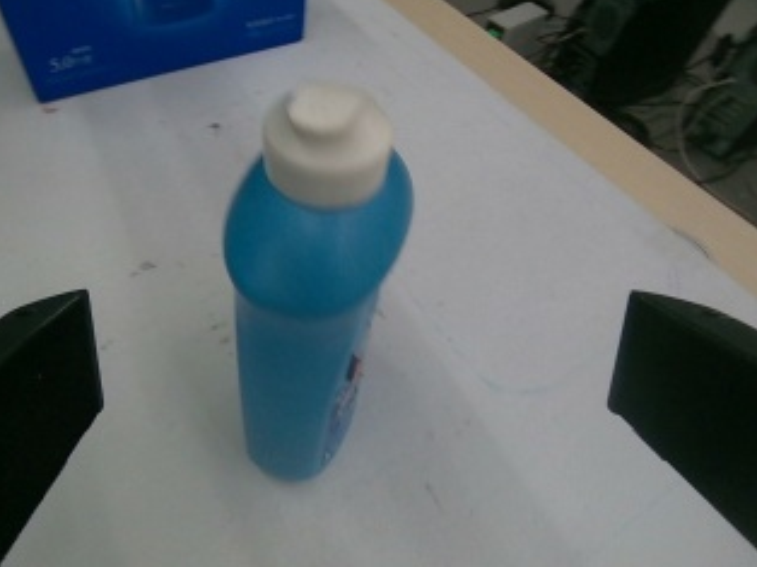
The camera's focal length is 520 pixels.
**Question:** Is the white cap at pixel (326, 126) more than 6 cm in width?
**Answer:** Nope.

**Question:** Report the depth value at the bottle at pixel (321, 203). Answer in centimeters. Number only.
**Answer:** 12.4

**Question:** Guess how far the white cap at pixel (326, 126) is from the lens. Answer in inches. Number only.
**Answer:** 4.4

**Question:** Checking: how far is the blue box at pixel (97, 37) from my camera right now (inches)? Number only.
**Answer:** 15.8

